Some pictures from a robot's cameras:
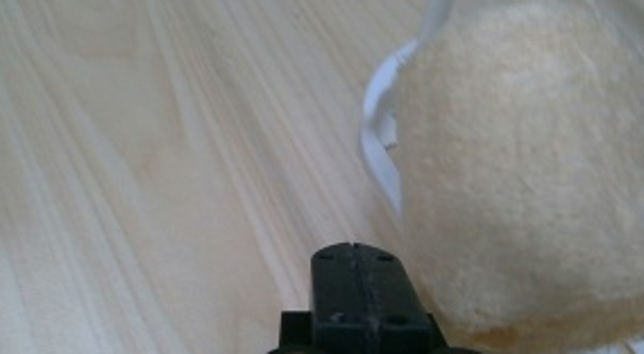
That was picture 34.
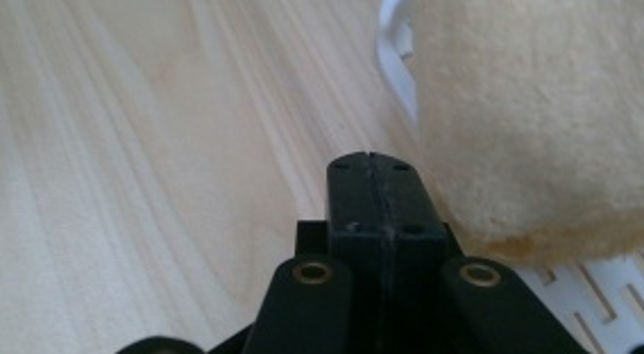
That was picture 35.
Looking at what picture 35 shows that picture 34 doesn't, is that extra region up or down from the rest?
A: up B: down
B: down
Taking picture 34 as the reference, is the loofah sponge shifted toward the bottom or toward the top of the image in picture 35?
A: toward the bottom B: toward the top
B: toward the top
